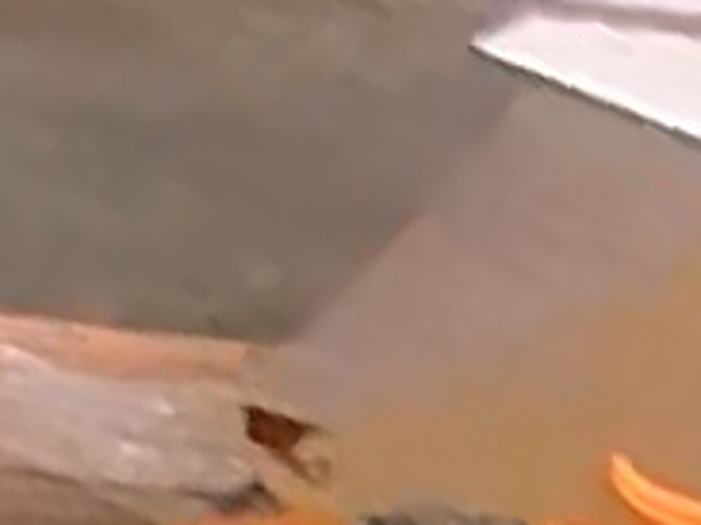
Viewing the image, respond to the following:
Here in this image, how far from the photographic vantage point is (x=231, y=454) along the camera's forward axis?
1.733m

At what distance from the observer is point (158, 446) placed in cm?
175.7

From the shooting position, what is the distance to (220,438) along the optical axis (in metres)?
1.744

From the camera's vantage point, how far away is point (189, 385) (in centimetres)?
179.4

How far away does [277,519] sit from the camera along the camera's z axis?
0.811 m
